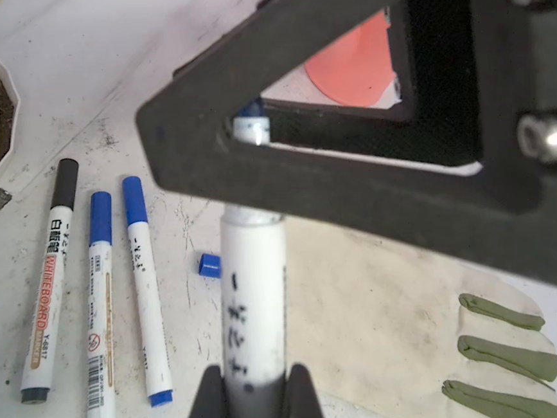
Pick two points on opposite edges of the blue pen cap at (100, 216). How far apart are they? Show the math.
True span ≈ 3.2 cm
Endpoints: (100, 191), (100, 241)
Span in the image = 241 - 191 = 50 px
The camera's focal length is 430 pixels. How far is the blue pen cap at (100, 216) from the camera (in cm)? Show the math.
Distance = focal length · true span / span in the image = 430 · 3.2 / 50 = 27.5 cm
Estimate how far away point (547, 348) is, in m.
0.353
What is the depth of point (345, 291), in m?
0.322
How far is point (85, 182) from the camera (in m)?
0.305
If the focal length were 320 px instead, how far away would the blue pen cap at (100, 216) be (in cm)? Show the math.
Distance = focal length · true span / span in the image = 320 · 3.2 / 50 = 20.5 cm
